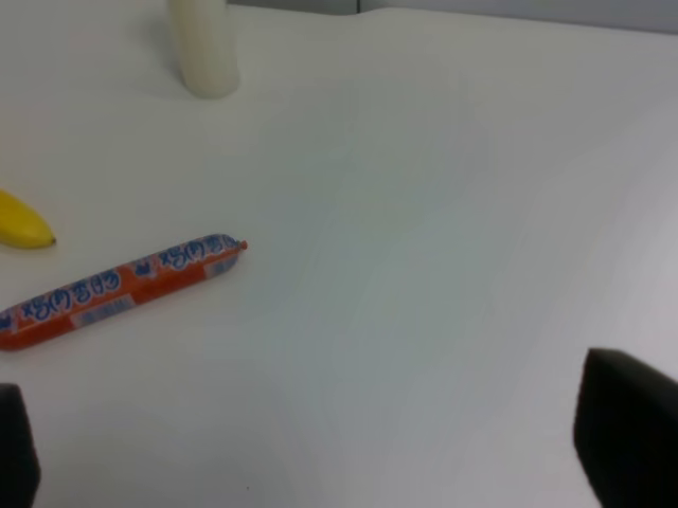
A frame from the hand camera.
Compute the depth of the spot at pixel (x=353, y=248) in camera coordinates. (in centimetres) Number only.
46.0
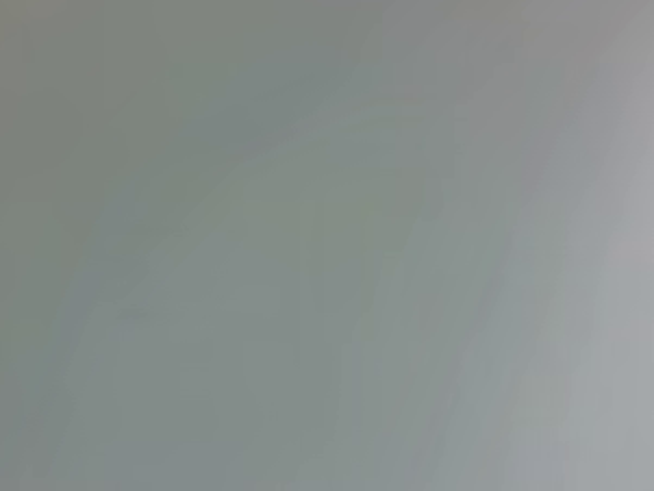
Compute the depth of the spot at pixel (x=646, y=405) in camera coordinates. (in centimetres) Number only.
43.6
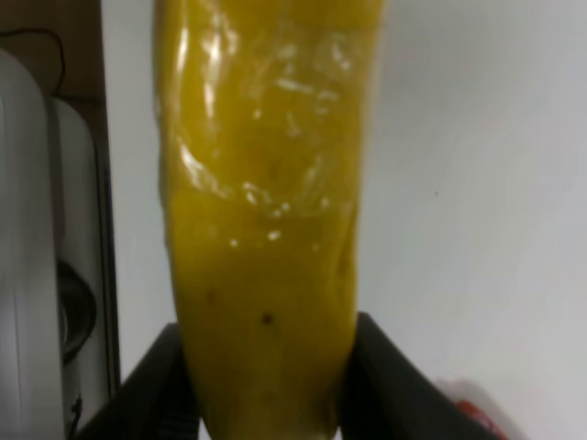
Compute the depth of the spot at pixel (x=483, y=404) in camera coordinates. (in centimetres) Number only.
30.7
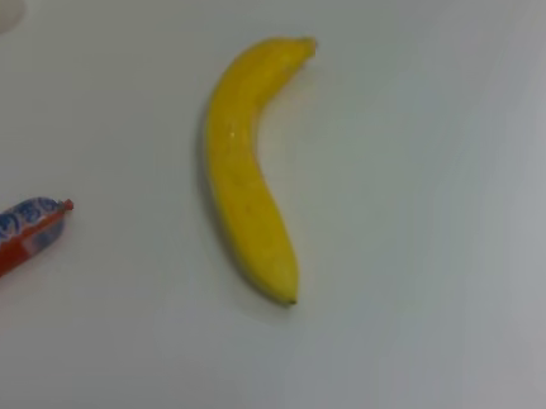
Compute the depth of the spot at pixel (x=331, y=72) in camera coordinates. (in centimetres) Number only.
49.8
